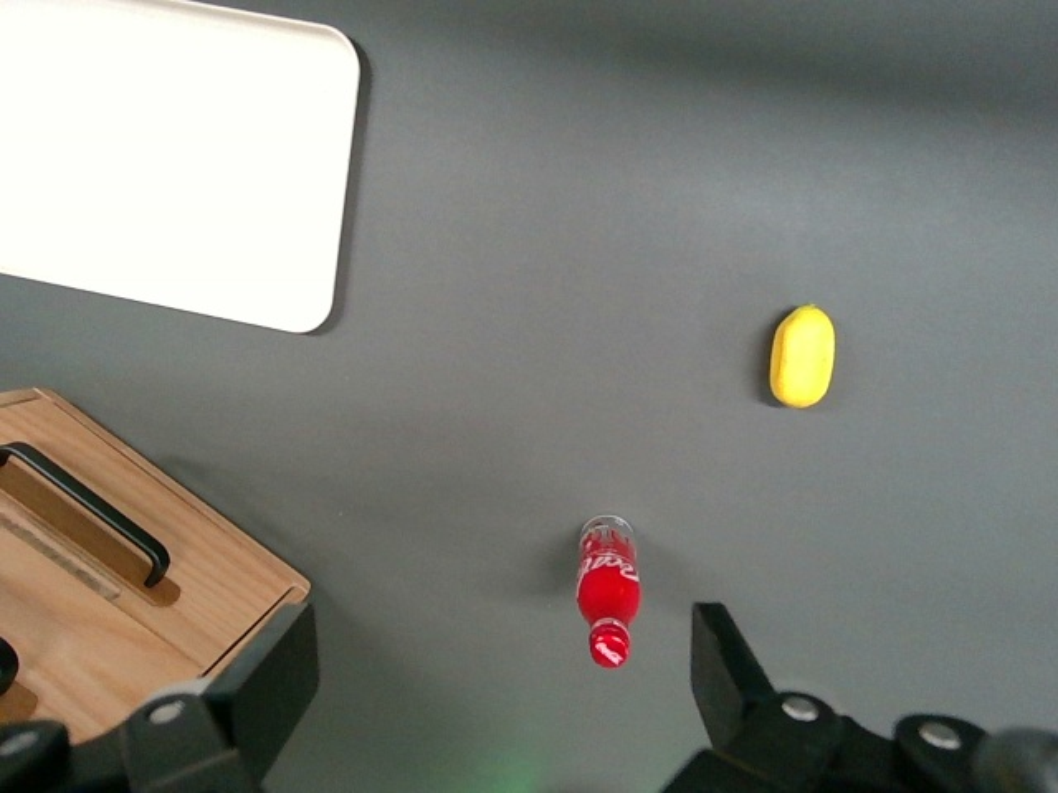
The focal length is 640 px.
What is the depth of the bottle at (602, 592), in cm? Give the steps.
Real span ≈ 5.1 cm
Opposite edges: (576, 592), (640, 592)
Span in the image = 640 - 576 = 64 px
Depth = focal length * real span / span in the image = 640 * 5.1 / 64 = 51.0 cm
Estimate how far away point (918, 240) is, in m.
0.543
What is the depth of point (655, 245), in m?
0.561
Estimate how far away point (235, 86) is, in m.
0.558
